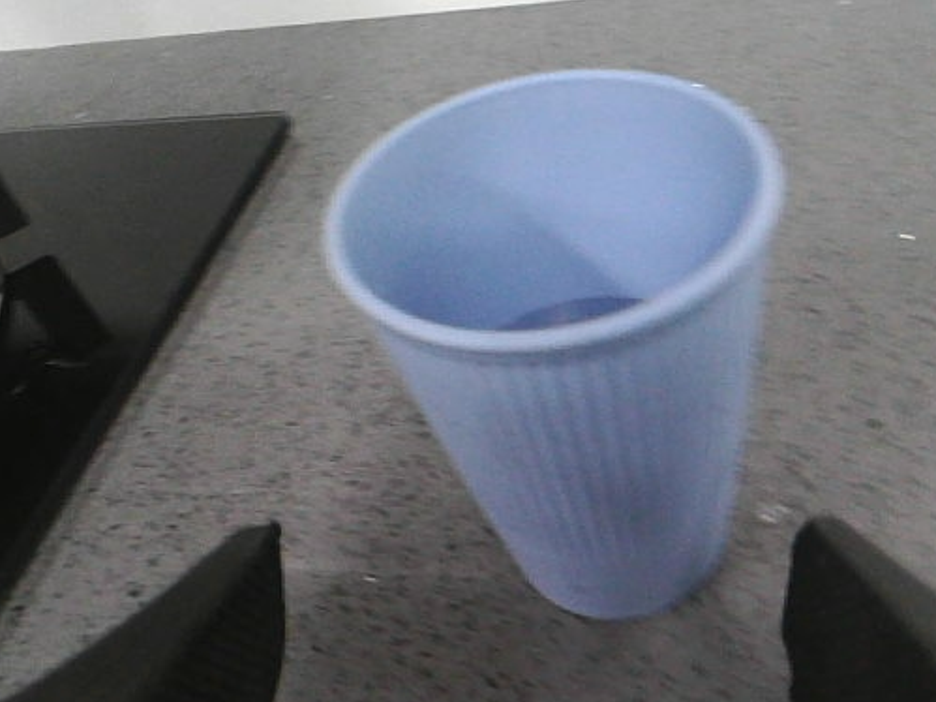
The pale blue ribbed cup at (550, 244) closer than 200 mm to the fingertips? yep
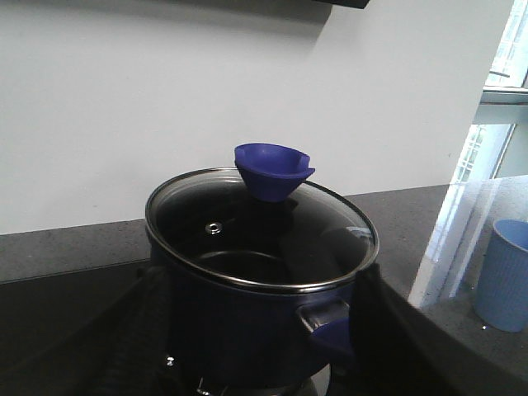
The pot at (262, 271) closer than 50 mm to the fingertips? nope
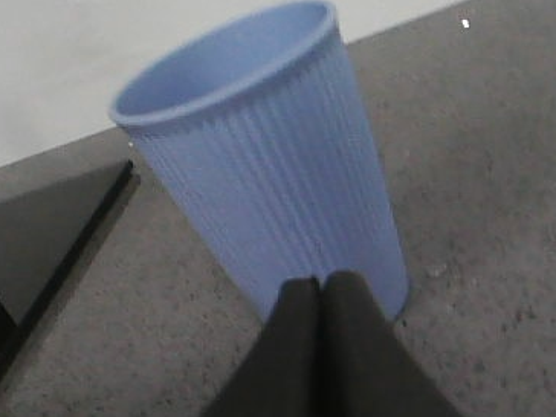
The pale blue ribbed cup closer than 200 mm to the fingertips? yep
